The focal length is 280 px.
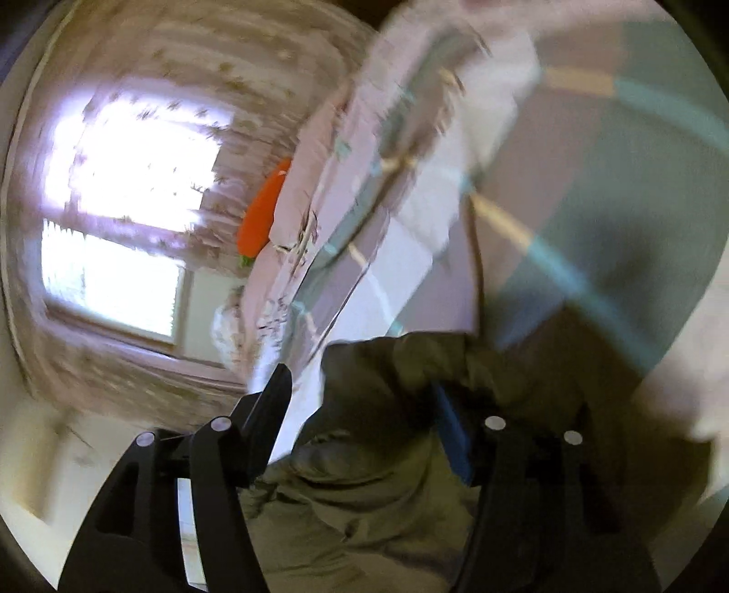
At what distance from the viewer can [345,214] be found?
627 mm

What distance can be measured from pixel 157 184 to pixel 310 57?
1002mm

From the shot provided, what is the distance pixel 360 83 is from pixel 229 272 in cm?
112.2

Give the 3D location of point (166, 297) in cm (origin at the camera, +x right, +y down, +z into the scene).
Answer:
(-122.4, 0.1, 146.0)

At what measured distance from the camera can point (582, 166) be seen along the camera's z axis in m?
0.180

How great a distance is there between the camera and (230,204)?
49.51 inches

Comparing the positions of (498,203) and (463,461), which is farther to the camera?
(498,203)

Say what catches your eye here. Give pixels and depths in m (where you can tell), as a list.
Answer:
- garment (387, 456)
- bedspread (592, 182)
- carrot toy (262, 214): 1.237 m
- bright window (118, 219)

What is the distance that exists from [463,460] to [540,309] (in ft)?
0.639

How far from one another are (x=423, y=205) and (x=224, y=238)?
1.221m

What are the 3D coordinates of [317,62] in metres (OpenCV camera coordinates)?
(-0.222, -1.190, 1.044)

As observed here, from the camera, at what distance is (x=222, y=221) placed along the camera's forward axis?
127.1 centimetres

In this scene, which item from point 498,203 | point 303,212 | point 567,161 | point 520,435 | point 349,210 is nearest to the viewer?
point 520,435

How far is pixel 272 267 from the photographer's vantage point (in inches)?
44.56

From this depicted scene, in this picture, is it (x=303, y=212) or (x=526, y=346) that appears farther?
(x=303, y=212)

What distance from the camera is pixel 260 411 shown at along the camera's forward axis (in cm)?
8.2

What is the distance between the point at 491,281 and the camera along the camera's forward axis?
0.866ft

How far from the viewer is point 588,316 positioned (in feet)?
0.539
